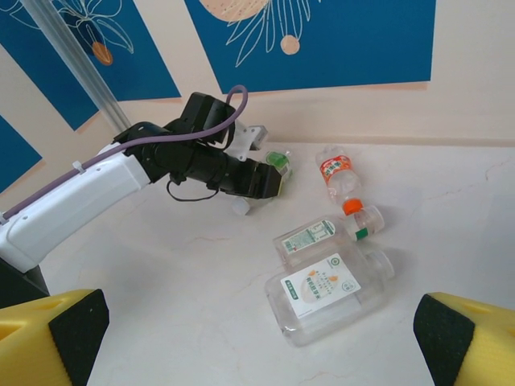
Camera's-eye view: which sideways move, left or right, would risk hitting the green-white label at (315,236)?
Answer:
right
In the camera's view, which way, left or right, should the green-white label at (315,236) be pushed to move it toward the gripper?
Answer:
left
